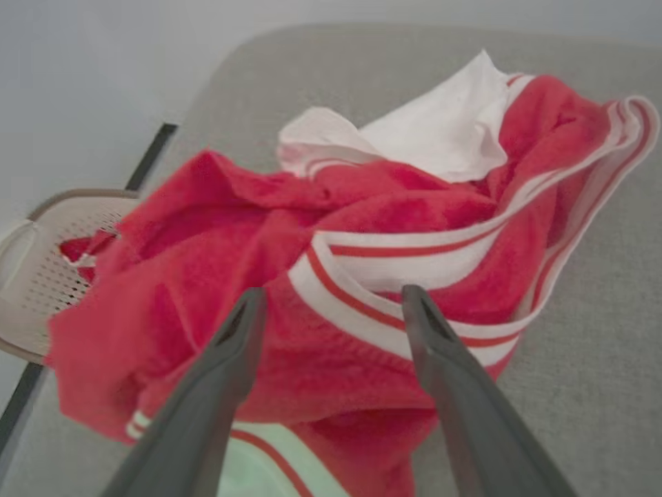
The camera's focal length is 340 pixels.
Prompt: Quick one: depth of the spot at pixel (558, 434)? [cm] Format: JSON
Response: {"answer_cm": 14.4}

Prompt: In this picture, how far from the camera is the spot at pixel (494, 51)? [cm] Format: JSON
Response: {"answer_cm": 27.8}

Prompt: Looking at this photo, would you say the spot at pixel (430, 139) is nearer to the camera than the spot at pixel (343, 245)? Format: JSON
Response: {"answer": false}

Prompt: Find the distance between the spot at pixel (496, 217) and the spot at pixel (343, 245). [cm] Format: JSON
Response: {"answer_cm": 6.6}

